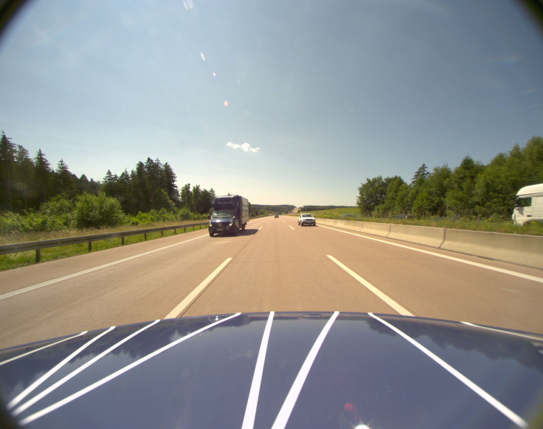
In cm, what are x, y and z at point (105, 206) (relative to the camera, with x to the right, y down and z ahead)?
(-2441, -150, 2793)

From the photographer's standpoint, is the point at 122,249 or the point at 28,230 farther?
the point at 28,230

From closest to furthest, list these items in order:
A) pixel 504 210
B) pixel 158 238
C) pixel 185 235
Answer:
pixel 158 238
pixel 185 235
pixel 504 210

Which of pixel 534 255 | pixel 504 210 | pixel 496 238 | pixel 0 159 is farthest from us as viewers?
pixel 0 159

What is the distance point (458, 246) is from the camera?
22.6ft

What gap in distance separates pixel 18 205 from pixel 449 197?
137911mm

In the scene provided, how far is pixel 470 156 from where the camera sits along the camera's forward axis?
4090cm

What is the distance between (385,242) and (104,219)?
3405 cm

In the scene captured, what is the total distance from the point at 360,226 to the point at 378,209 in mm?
64044

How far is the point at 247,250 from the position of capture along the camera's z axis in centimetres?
904

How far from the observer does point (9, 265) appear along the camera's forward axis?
7288 millimetres

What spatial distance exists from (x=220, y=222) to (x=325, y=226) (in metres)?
14.2

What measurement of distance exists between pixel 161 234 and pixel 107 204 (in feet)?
67.5

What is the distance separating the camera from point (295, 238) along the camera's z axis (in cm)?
1242

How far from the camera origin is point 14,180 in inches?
2762

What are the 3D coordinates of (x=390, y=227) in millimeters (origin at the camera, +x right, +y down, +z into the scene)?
(6768, 637, 10943)

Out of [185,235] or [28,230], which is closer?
[185,235]

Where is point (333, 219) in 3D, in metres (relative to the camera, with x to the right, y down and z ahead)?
(7.05, 0.38, 22.20)

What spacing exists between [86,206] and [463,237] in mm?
39165

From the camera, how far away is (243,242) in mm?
11563

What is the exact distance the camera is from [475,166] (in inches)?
1558

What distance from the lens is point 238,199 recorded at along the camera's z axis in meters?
16.0

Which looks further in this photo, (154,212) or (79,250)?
(154,212)
